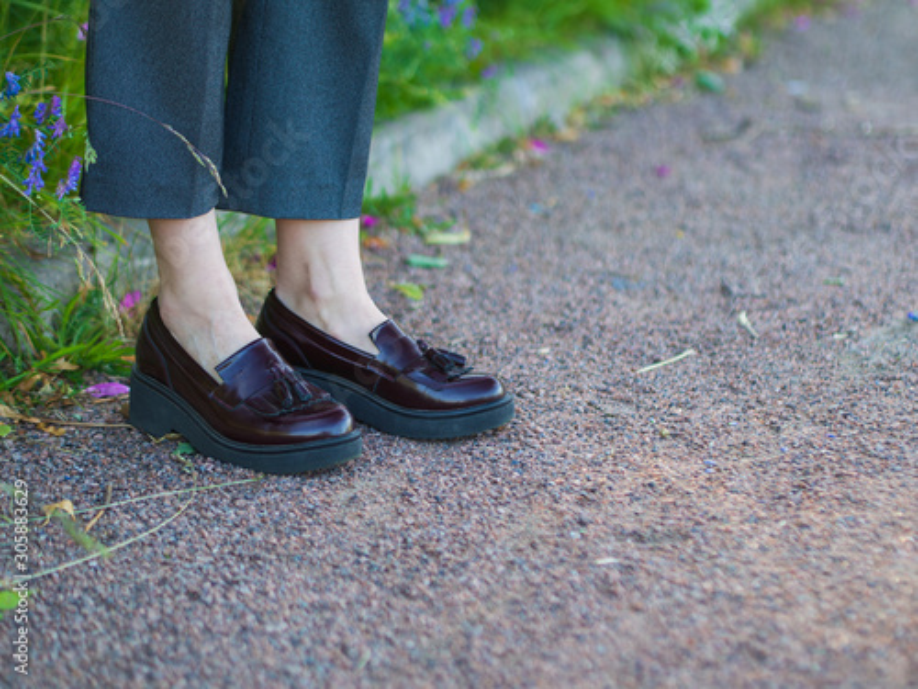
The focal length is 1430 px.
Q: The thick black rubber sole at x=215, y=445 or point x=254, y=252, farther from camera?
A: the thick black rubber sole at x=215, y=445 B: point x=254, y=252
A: B: point x=254, y=252
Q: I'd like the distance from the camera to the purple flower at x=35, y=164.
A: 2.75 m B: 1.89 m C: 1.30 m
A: C: 1.30 m
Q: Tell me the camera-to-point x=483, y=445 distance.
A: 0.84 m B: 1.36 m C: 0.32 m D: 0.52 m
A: B: 1.36 m
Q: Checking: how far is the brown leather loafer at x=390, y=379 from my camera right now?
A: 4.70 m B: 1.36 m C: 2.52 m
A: B: 1.36 m
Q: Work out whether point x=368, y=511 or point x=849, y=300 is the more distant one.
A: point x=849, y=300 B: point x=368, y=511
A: A: point x=849, y=300
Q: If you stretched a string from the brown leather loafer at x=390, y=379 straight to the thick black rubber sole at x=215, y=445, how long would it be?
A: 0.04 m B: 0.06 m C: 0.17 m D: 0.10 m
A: C: 0.17 m
